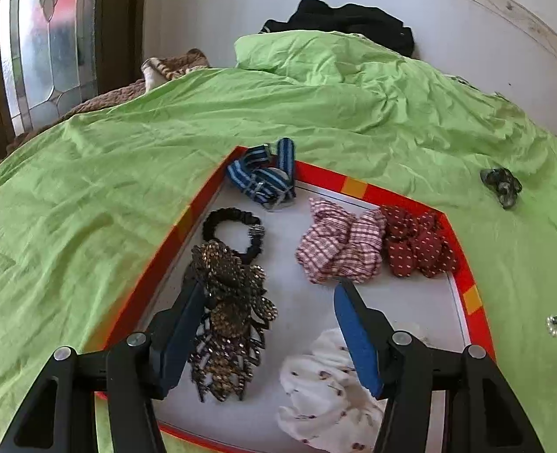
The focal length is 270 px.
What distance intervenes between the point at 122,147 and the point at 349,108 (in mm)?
398

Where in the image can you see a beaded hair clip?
(230, 317)

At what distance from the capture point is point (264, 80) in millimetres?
488

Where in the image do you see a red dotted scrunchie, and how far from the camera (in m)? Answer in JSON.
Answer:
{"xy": [416, 247], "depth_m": 0.217}

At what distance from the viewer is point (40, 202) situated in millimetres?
193

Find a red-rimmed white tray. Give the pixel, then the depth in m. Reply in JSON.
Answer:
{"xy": [364, 187], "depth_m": 0.291}

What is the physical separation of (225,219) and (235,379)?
0.140 m

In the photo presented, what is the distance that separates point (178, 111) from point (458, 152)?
1.885 ft

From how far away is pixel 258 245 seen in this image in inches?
8.39

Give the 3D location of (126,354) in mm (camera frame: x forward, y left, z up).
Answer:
(65, 45, -39)

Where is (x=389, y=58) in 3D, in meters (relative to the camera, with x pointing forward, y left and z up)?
(0.509, -0.267, 0.392)

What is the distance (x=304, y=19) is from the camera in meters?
0.561

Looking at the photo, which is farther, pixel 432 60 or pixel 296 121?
pixel 432 60

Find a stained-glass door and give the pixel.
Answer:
(39,32)

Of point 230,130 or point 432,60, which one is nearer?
point 230,130

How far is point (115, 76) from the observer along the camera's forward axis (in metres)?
0.755

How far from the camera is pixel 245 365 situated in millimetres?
126

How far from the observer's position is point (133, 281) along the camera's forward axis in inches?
6.58

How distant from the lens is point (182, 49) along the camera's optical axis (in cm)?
85.1

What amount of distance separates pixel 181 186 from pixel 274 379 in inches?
7.87

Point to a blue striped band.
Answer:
(266,176)

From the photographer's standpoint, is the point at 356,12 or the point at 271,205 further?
the point at 356,12

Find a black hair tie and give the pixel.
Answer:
[232,224]
